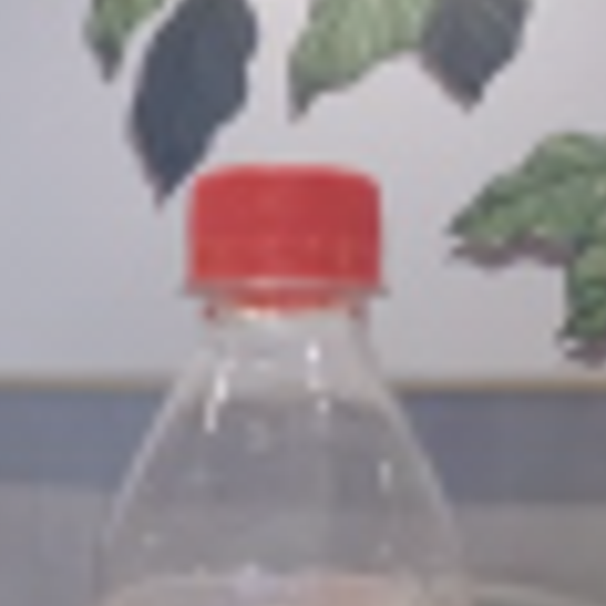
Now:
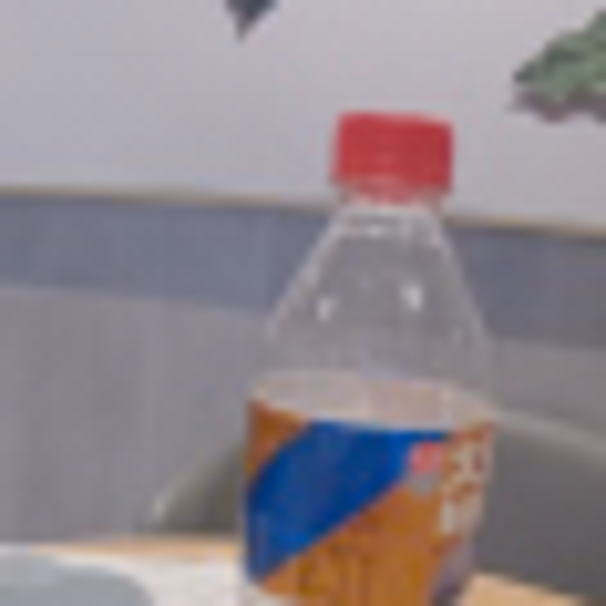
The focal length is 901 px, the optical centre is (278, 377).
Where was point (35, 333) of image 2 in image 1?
out of view
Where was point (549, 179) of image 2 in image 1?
[495, 332]
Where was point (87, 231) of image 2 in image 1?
[16, 419]
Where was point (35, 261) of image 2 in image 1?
out of view
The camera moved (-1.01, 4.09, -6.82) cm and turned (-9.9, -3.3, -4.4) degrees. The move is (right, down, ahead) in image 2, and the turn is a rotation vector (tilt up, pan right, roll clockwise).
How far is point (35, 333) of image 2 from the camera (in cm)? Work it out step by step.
Match in image 1: out of view, so can't triangulate
Depth by eye ≈ 152.7 cm
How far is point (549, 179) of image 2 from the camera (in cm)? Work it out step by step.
Match in image 1: (495, 332)
Lens distortion: too large to triangulate
Depth by eye ≈ 123.4 cm
